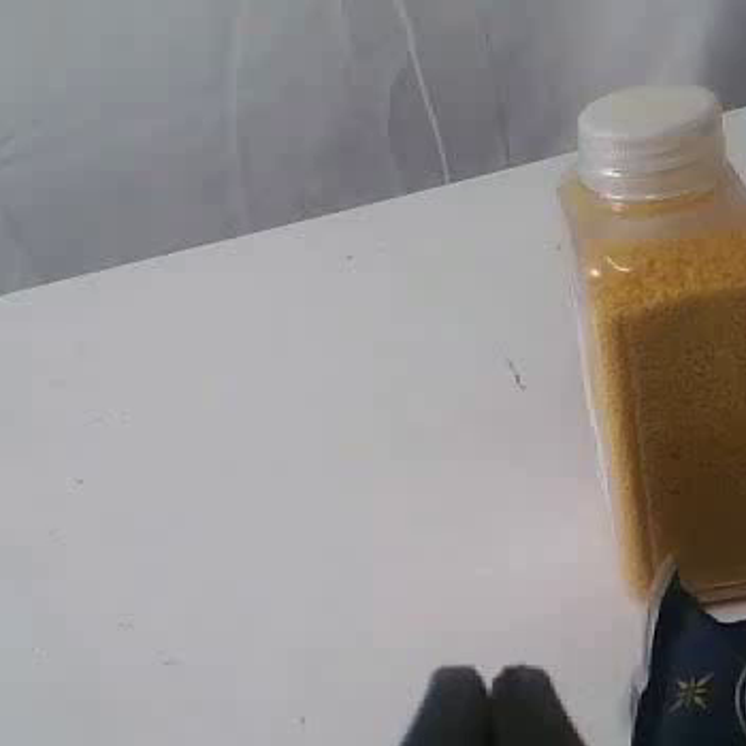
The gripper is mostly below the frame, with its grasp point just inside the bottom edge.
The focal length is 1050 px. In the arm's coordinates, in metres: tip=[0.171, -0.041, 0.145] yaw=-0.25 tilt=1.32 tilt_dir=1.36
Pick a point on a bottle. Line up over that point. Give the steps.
Bottle: at (678, 365)
Going straight down, the gripper lands: below the picture
Gap right in the picture ≈ 0.049 m
Gap up in the picture ≈ 0.175 m
Picture right, in the arm's axes = (cos(yaw), sin(yaw)) = (cos(-0.25), sin(-0.25)) = (0.969, -0.247)
Picture up, in the arm's axes = (-sin(yaw), cos(yaw)) = (0.247, 0.969)
Move = gap right · picture right + gap up · picture up = 0.049 · (0.969, -0.247) + 0.175 · (0.247, 0.969) = (0.091, 0.157) m
Goal = tip + move = (0.171, -0.041) + (0.091, 0.157) = (0.262, 0.116) m
Distance to move = √(0.091² + 0.157²) = 0.181 m
Lined up already (within 0.02 m)? 0.181 ≥ 0.02, so no
